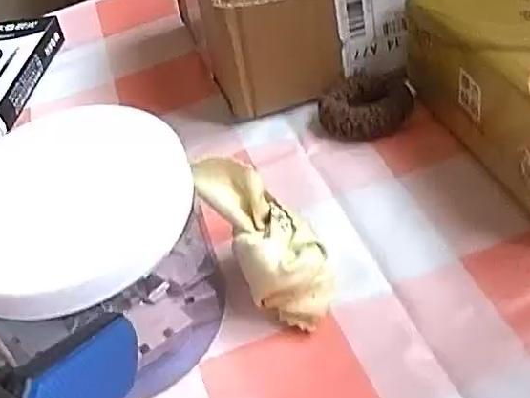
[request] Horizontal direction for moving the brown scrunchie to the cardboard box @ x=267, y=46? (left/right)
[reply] left
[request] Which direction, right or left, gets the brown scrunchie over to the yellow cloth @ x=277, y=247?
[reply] left
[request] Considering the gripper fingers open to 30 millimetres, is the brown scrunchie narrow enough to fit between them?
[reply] Nope
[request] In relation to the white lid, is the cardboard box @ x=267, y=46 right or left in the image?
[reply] right
